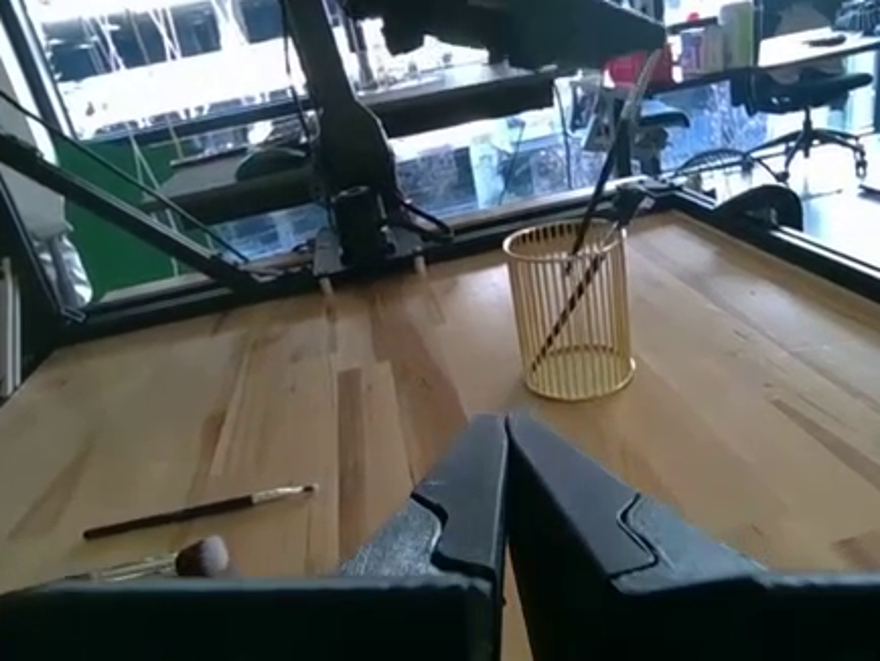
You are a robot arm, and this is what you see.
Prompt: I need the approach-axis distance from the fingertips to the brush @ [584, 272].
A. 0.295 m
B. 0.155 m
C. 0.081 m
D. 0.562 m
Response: A. 0.295 m

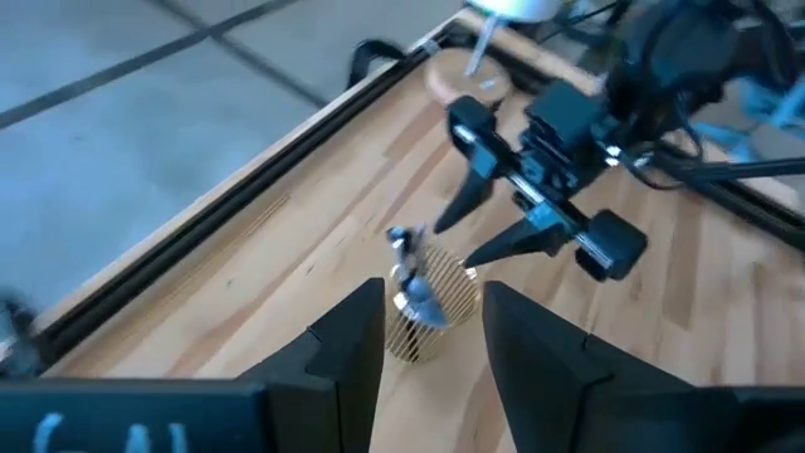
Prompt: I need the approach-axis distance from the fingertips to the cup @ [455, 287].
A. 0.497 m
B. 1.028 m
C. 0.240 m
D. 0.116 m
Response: C. 0.240 m

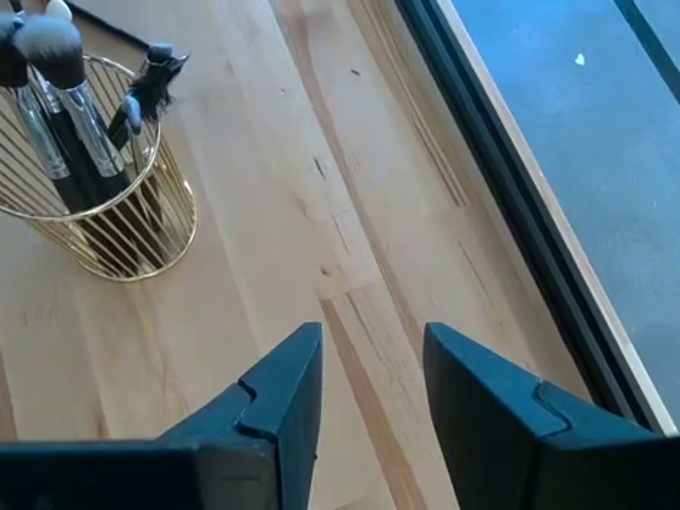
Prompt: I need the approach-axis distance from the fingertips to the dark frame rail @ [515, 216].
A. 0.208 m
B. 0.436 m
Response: A. 0.208 m

